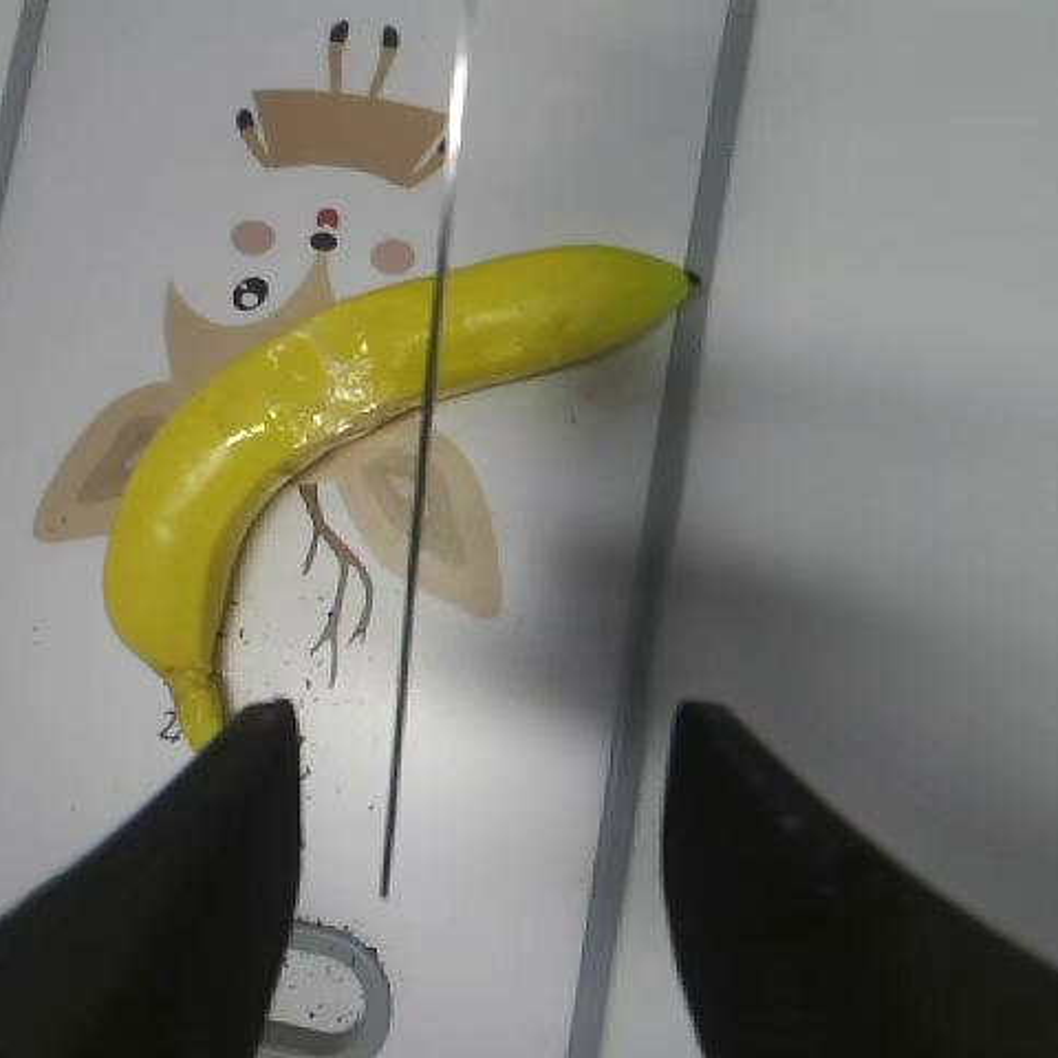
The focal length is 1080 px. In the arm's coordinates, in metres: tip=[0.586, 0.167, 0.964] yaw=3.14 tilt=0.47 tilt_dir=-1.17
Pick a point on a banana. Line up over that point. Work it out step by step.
Banana: pixel (527, 314)
Going straight down, the gripper lands at: (602, 663)
Gap right in the picture ≈ -0.016 m
Gap up in the picture ≈ 0.091 m
Picture right, in the arm's axes = (cos(yaw), sin(yaw)) = (cos(3.14), sin(3.14)) = (-1.000, 0.002)
Picture up, in the arm's axes = (-sin(yaw), cos(yaw)) = (-0.002, -1.000)
Move = gap right × picture right + gap up × picture up = -0.016 × (-1.000, 0.002) + 0.091 × (-0.002, -1.000) = (0.016, -0.091) m
Target = tip + move = (0.586, 0.167) + (0.016, -0.091) = (0.602, 0.076) m
Distance to move = √(0.016² + (-0.091)²) = 0.092 m
Lined up already (within 0.02 m)? 0.092 ≥ 0.02, so no
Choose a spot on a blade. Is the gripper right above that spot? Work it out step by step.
Blade: pixel (435, 342)
Going straight down, the gripper lands at: (602, 663)
Gap right in the picture ≈ -0.040 m
Gap up in the picture ≈ 0.084 m
Picture right, in the arm's axes = (cos(yaw), sin(yaw)) = (cos(3.14), sin(3.14)) = (-1.000, 0.002)
Picture up, in the arm's axes = (-sin(yaw), cos(yaw)) = (-0.002, -1.000)
Move = gap right × picture right + gap up × picture up = -0.040 × (-1.000, 0.002) + 0.084 × (-0.002, -1.000) = (0.040, -0.084) m
Target = tip + move = (0.586, 0.167) + (0.040, -0.084) = (0.626, 0.083) m
Distance to move = √(0.040² + (-0.084)²) = 0.093 m
Lined up (within 0.02 m)? 0.093 ≥ 0.02, so no
